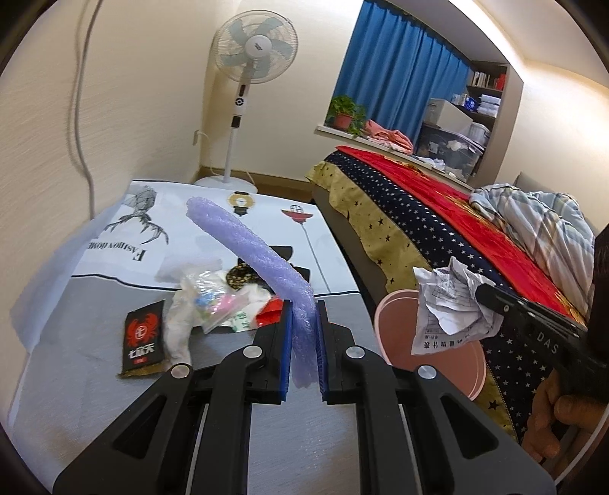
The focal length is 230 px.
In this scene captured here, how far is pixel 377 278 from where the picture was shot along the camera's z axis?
66.8 centimetres

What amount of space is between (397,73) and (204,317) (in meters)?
2.62

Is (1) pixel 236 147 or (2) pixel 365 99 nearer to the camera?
(1) pixel 236 147

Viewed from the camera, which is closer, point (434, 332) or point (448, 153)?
point (434, 332)

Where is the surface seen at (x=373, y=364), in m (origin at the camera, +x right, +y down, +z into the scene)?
(0.024, 0.039, 0.071)

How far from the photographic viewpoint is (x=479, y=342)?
333mm

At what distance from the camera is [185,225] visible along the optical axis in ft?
1.33

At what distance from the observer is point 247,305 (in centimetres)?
28.7

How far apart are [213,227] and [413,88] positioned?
8.904 ft

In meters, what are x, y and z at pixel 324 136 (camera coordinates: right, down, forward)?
(0.136, -0.780, 1.503)

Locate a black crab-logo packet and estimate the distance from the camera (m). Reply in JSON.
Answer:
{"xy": [143, 339], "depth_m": 0.185}

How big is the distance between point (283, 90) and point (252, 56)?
430 mm

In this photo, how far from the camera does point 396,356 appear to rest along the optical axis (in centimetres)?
49.2

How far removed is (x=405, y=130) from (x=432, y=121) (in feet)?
1.10

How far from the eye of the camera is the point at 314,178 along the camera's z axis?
1215mm

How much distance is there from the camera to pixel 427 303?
0.19 m

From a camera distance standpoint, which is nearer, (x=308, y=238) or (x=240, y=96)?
(x=308, y=238)

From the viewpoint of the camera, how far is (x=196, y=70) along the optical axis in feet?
2.30

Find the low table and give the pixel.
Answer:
[95,381]

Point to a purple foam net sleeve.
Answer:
(251, 248)
